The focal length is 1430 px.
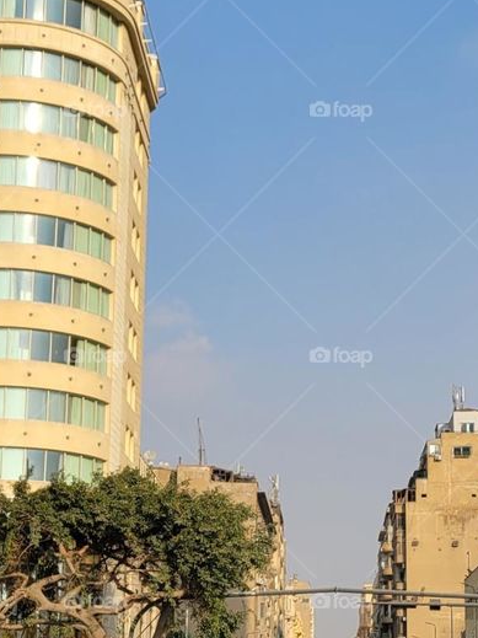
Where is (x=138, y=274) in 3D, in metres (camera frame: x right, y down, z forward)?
(-4.92, -2.18, 70.65)

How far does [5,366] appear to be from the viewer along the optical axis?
58.4 m

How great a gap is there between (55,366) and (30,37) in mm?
14345

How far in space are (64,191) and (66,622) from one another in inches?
706

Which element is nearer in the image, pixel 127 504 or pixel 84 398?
pixel 127 504

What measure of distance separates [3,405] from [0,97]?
42.9 feet

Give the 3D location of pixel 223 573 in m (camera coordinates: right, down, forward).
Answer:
(-0.54, 8.80, 49.99)

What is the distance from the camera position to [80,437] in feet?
194

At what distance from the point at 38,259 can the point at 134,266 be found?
1065 centimetres

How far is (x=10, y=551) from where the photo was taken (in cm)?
5012

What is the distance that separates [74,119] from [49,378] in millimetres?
11367

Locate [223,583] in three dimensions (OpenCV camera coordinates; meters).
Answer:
(-0.54, 9.12, 49.90)

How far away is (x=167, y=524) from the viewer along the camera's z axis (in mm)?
50179

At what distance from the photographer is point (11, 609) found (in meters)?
52.0

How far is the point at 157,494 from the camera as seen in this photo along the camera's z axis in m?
50.4

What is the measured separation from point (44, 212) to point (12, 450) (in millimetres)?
9973

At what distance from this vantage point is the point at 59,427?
58700mm

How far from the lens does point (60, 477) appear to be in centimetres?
5271

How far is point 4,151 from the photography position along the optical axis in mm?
60407
